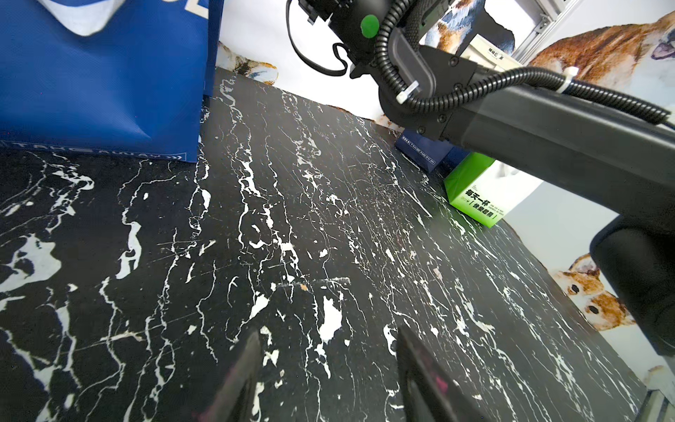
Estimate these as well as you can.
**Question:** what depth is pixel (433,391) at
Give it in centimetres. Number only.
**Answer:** 6.3

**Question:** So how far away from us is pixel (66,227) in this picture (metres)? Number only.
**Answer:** 0.186

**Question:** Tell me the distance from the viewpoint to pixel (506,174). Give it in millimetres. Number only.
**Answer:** 490

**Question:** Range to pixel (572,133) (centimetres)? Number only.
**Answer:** 15.3

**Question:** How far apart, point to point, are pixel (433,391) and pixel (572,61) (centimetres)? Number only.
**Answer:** 90.1

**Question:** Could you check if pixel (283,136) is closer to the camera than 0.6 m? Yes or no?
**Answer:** Yes.

